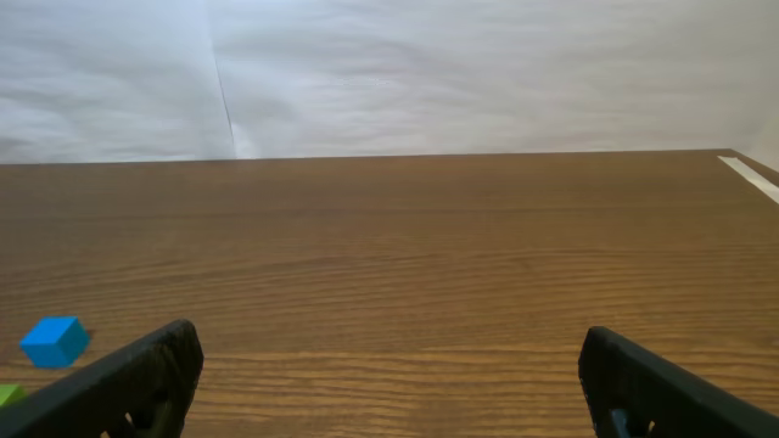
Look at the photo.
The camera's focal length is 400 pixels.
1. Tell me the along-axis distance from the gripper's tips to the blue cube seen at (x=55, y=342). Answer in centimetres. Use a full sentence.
The approach depth from the fingertips to the blue cube seen at (x=55, y=342) is about 13.7 centimetres.
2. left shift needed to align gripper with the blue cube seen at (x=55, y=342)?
yep
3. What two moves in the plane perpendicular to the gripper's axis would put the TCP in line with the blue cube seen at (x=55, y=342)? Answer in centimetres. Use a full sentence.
To center the blue cube seen at (x=55, y=342) on the tool axis, the gripper moves 24.7 centimetres to the left and 14.1 centimetres down.
